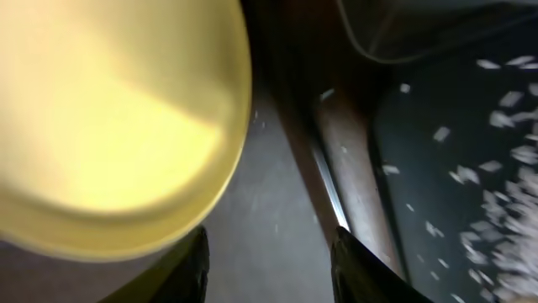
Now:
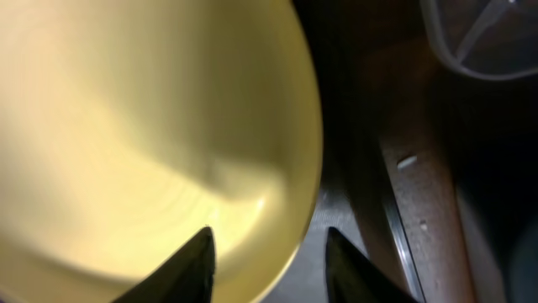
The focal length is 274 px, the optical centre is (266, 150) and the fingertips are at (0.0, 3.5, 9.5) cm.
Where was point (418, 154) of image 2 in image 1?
[335, 87]
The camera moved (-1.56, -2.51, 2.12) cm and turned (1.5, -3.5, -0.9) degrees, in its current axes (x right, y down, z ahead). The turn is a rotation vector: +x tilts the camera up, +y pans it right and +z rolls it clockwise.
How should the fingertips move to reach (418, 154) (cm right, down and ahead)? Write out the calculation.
Same point in image 1: (335, 87)
Lens distortion: small
Without the rotation = (335, 87) rotated by (-1.5, 3.5, 0.9) degrees = (354, 95)
Shift in x = 354 - 418 = -64 px
Pixels from centre = 354 - 266 = 88 px
Depth = (focal length · move right - pixels from centre · move ahead) / shift = (274 · (-1.56) - 88 · 2.12) / (-64) = (-427.44 - 186.56) / (-64) = -614 / (-64) = 9.6 cm
Right of the camera = (x - centre x) · depth / focal length = (418 - 266) · 9.6 / 274 = 5.3 cm
Down from the camera = (y - centre y) · depth / focal length = (154 - 150) · 9.6 / 274 = 0.1 cm
From the fingertips = (right, down, depth) - fingertips = (5.3, 0.1, 9.6) - (0.0, 3.5, 9.5) = (5.3, -3.4, 0.1) cm
Between the fingers? no
